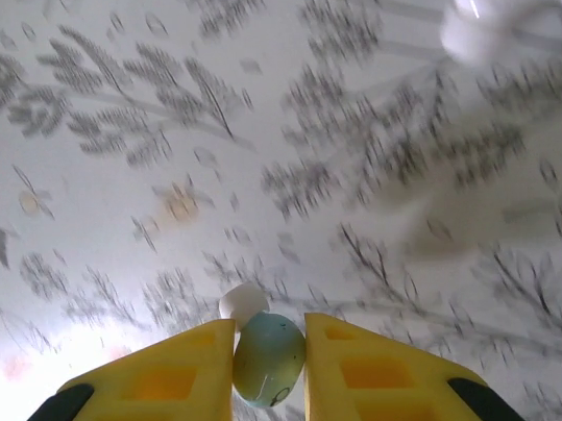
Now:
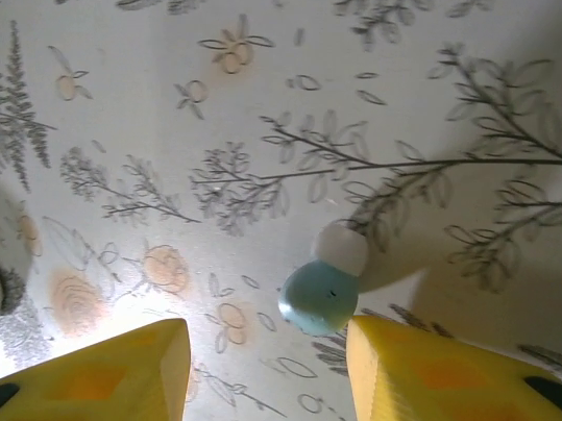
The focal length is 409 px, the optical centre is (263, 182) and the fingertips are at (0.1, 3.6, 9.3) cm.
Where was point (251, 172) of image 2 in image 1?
[195, 292]
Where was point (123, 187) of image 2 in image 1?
[82, 292]
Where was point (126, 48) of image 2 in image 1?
[87, 183]
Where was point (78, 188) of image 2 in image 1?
[37, 288]
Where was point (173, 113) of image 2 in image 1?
[129, 239]
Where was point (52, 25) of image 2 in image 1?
[17, 150]
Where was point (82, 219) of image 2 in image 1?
[40, 315]
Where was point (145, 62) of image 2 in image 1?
[105, 196]
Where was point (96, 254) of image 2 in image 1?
[52, 347]
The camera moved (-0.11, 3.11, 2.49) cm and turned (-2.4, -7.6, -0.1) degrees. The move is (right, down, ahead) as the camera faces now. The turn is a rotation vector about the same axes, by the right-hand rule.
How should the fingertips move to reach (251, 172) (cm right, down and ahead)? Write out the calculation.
In image 1: (195, 292)
Lens distortion: small
With the camera's turn undone = (195, 292) rotated by (2.4, 7.6, 0.1) degrees = (250, 272)
Shift in y = 272 - 172 = 100 px
Pixels from centre = 272 - 182 = 90 px
Depth = (focal length × move down - pixels from centre × move ahead) / shift = (409 × 3.11 - 90 × 2.49) / 100 = (1271.99 - 224.1) / 100 = 1047.89 / 100 = 10.5 cm
Right of the camera = (x - centre x) × depth / focal length = (251 - 263) × 10.5 / 409 = -0.3 cm
Down from the camera = (y - centre y) × depth / focal length = (172 - 182) × 10.5 / 409 = -0.3 cm
From the fingertips = (right, down, depth) - fingertips = (-0.3, -0.3, 10.5) - (0.1, 3.6, 9.3) = (-0.4, -3.9, 1.2) cm
If I closed now, would that point be between the fingertips? no
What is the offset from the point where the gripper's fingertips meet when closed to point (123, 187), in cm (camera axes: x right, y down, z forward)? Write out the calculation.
In image 1: (82, 292)
Lens distortion: small
With the camera's turn undone = (82, 292) rotated by (2.4, 7.6, 0.1) degrees = (145, 269)
Shift in y = 269 - 187 = 82 px
Pixels from centre = 269 - 182 = 87 px
Depth = (focal length × move down - pixels from centre × move ahead) / shift = (409 × 3.11 - 87 × 2.49) / 82 = (1271.99 - 216.63) / 82 = 1055.36 / 82 = 12.9 cm
Right of the camera = (x - centre x) × depth / focal length = (123 - 263) × 12.9 / 409 = -4.4 cm
Down from the camera = (y - centre y) × depth / focal length = (187 - 182) × 12.9 / 409 = 0.2 cm
From the fingertips = (right, down, depth) - fingertips = (-4.4, 0.2, 12.9) - (0.1, 3.6, 9.3) = (-4.5, -3.4, 3.6) cm
If I closed now, would that point be between the fingertips? no
